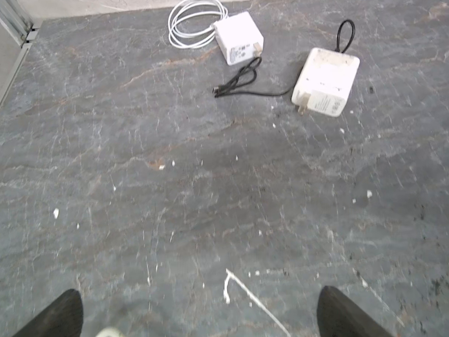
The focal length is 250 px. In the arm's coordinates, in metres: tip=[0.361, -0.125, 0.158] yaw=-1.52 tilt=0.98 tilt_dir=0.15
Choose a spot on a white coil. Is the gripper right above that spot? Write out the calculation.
White coil: pixel (189, 43)
Where the gripper would land: (222, 308)
Gap right in the image ≈ -0.033 m
Gap up in the image ≈ 0.323 m
Image right, in the arm's axes = (cos(yaw), sin(yaw)) = (cos(-1.52), sin(-1.52)) = (0.051, -0.999)
Image up, in the arm's axes = (-sin(yaw), cos(yaw)) = (0.999, 0.051)
Move = gap right * image right + gap up * image up = -0.033 * (0.051, -0.999) + 0.323 * (0.999, 0.051) = (0.321, 0.049) m
New position = tip + move = (0.361, -0.125) + (0.321, 0.049) = (0.682, -0.076) m
Distance to move = sqrt(0.321^2 + 0.049^2) = 0.325 m
Lined up (within 0.02 m)? 0.325 >= 0.02, so no
